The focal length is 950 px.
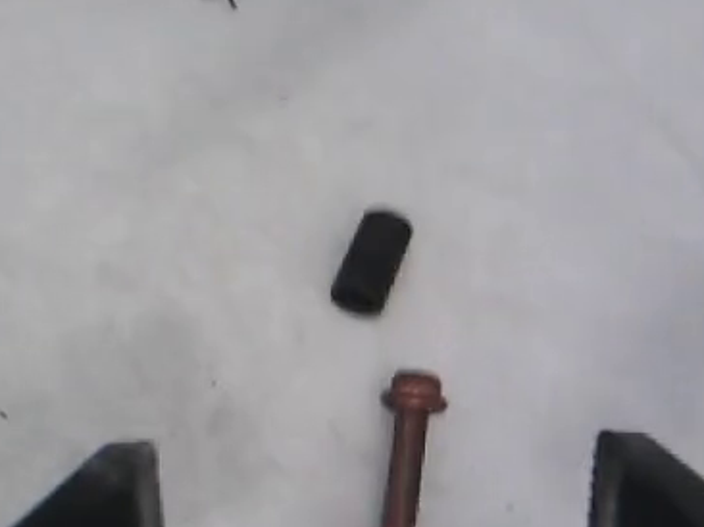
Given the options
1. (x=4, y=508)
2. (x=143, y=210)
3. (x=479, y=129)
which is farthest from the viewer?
(x=479, y=129)

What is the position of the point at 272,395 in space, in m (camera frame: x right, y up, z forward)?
(-0.023, -0.038, 0.273)

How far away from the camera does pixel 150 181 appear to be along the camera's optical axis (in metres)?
0.29

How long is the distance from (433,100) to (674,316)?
0.12 metres

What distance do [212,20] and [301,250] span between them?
0.09 metres

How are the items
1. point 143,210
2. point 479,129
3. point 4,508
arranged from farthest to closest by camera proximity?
point 479,129, point 143,210, point 4,508

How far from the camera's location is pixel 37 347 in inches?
10.03

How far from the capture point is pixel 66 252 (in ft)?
0.89

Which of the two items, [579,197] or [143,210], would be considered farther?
[579,197]

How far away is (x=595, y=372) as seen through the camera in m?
0.32

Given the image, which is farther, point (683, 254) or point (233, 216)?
point (683, 254)

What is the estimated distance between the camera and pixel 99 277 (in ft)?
0.89

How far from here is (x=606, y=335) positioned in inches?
12.94

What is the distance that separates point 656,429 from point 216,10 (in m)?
0.21

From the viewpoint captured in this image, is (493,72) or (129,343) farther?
(493,72)

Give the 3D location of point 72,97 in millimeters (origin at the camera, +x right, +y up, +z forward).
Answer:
(-86, 51, 294)

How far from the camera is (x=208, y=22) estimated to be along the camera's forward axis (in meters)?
0.33

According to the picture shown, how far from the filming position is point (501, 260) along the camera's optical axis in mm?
327

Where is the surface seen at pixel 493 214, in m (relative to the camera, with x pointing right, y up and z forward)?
(0.050, 0.017, 0.336)

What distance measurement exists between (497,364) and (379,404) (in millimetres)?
46

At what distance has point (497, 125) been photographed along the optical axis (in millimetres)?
357

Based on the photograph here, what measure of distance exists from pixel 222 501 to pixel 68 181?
0.339 ft

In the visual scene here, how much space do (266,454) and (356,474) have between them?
0.03 m
